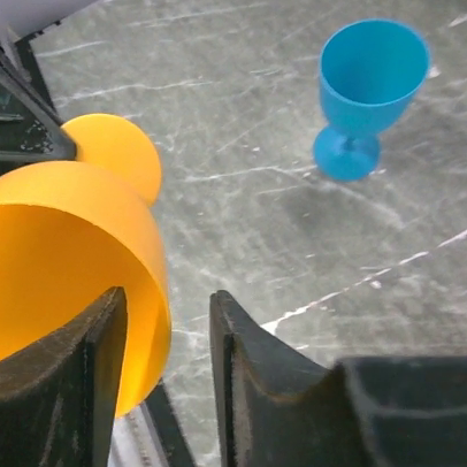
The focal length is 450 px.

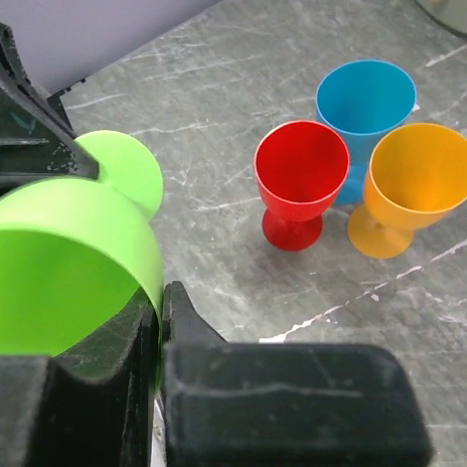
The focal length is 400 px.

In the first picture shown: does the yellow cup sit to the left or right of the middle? left
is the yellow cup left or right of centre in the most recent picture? right
